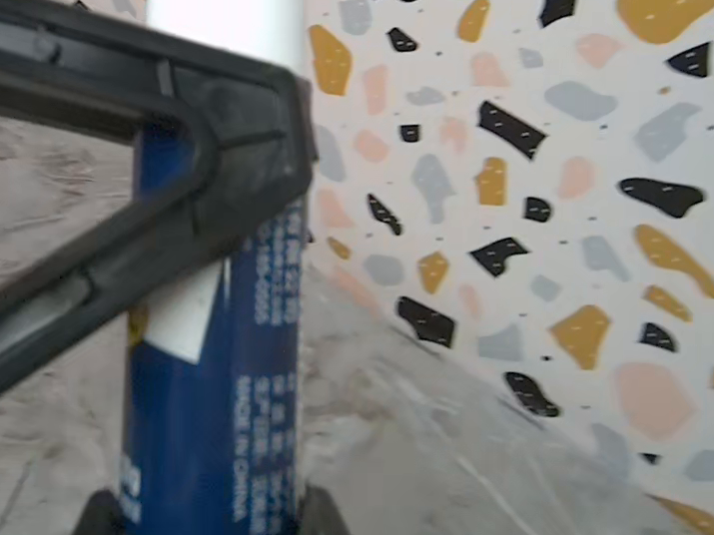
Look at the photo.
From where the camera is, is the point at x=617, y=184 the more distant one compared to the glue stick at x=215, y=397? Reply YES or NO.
YES
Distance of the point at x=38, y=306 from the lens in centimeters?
6.8 cm
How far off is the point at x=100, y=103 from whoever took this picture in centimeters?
7.2 cm
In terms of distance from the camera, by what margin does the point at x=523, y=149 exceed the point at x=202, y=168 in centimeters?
48.7 cm
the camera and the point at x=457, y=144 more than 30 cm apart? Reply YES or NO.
YES
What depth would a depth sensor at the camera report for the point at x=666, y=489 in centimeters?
64.1 cm
